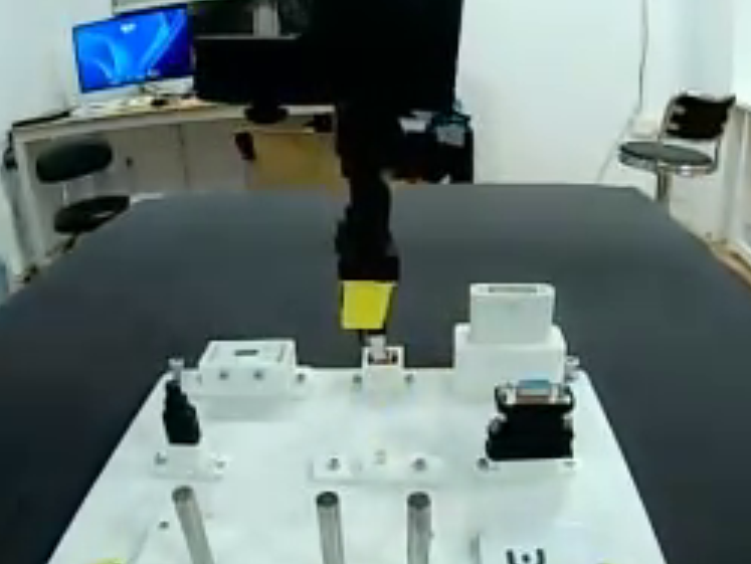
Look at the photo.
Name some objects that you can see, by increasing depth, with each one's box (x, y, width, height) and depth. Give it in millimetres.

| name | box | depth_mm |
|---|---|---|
| black connector | [486, 380, 87, 81] | 266 |
| white connector block | [452, 284, 115, 114] | 330 |
| black stool | [33, 139, 97, 111] | 2032 |
| white desk | [9, 97, 323, 165] | 2349 |
| computer monitor | [72, 6, 121, 91] | 2689 |

